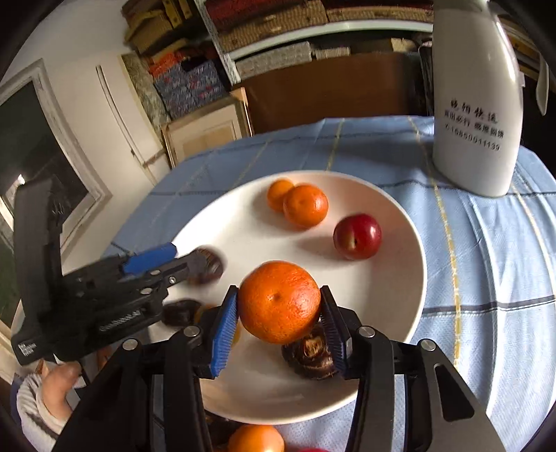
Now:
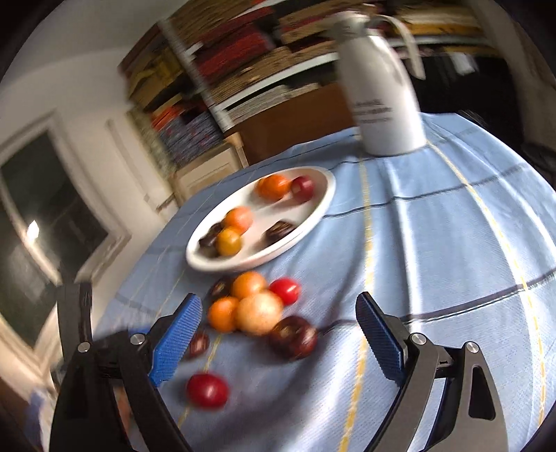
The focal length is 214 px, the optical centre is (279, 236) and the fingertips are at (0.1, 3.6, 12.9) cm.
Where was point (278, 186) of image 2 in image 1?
[314, 211]
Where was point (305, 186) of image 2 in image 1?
[369, 240]
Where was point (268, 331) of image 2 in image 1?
out of view
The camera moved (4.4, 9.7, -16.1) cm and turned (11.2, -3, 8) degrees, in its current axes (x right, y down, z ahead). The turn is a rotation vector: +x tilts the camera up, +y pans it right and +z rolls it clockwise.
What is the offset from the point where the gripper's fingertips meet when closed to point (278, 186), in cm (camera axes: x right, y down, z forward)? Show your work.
In image 1: (314, 211)
Lens distortion: small
Corrected for the turn = (314, 211) rotated by (-11.2, 3, -8) degrees = (324, 247)
Shift in y = 247 − 186 = 61 px
Pixels from centre = 247 − 236 = 11 px
Depth = (focal length × move down − pixels from centre × move ahead) ÷ shift = (214 × 9.7 − 11 × (-16.1)) ÷ 61 = (2075.8 − (-177.1)) ÷ 61 = 2252.9 ÷ 61 = 36.9 cm
Right of the camera ≈ -0.2 cm
Down from the camera ≈ -8.9 cm
From the fingertips = (right, down, depth) − fingertips = (-0.2, -8.9, 36.9) − (0.1, 3.6, 12.9) = (-0.3, -12.5, 24.0) cm
Would closing now pinch that exact spot? no
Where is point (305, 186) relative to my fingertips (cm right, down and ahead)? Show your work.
In image 1: (369, 240)
Lens distortion: small
Corrected for the turn = (369, 240) rotated by (-11.2, 3, -8) degrees = (387, 269)
Shift in y = 269 − 186 = 83 px
Pixels from centre = 269 − 236 = 33 px
Depth = (focal length × move down − pixels from centre × move ahead) ÷ shift = (214 × 9.7 − 33 × (-16.1)) ÷ 83 = (2075.8 − (-531.3)) ÷ 83 = 2607.1 ÷ 83 = 31.4 cm
Right of the camera ≈ 3.9 cm
Down from the camera ≈ -7.5 cm
From the fingertips = (right, down, depth) − fingertips = (3.9, -7.5, 31.4) − (0.1, 3.6, 12.9) = (3.8, -11.1, 18.5) cm
Would closing now pinch that exact spot? no
